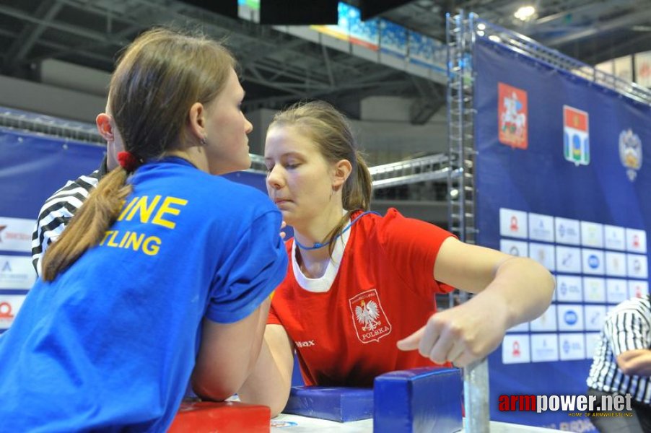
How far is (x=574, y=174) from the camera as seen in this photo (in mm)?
3508

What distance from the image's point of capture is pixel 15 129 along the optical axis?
8.77 feet

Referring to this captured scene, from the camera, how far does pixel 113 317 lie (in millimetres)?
624

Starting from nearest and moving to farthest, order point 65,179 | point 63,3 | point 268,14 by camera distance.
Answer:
1. point 65,179
2. point 268,14
3. point 63,3

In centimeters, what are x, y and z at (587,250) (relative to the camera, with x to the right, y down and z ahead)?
(147, 19, 352)

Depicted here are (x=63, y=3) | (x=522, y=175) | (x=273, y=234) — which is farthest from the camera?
(x=63, y=3)

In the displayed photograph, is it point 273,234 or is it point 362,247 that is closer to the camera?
point 273,234

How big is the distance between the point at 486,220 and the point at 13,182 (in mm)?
2066

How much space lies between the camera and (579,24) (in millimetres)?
7855

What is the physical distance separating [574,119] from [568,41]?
17.5 feet

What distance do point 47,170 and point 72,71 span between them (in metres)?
7.42

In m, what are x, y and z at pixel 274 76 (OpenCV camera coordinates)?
(-0.84, -2.31, 10.33)

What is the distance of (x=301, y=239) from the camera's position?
4.70ft

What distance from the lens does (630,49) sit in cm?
912

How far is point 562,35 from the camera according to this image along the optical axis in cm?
805

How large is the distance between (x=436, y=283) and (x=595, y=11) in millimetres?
7550

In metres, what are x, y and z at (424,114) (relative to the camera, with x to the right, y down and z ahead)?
(1.86, -1.93, 11.88)

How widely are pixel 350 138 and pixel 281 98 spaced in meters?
9.66

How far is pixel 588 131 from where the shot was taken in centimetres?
367

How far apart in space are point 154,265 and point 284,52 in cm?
890

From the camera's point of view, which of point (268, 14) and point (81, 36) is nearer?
point (268, 14)

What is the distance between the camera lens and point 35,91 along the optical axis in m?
8.52
